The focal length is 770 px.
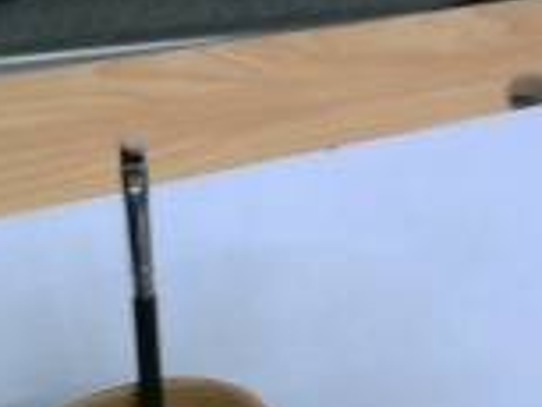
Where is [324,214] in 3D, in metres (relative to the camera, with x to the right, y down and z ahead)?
(0.022, 0.004, 0.329)

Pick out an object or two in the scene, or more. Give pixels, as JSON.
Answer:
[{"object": "thin black brush", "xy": [143, 284]}]

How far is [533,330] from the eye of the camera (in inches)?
12.38

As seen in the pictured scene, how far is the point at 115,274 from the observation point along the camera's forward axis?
0.291 meters

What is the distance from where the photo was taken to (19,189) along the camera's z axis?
1.079ft

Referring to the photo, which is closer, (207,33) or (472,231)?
(472,231)

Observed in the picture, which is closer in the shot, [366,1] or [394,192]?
[394,192]

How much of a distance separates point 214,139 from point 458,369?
0.152m

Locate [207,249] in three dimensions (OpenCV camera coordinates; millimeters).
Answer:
(-26, 18, 307)

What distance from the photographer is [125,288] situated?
28.9cm

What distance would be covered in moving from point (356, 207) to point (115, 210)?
0.103 meters

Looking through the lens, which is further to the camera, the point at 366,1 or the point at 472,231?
the point at 366,1

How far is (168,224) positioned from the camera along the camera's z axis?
31.0 cm

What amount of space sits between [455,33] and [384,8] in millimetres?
1042

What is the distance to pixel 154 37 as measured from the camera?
51.28 inches

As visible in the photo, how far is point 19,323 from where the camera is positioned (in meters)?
0.271

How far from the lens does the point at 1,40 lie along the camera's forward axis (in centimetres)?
124.0

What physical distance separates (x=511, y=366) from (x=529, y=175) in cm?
10.5
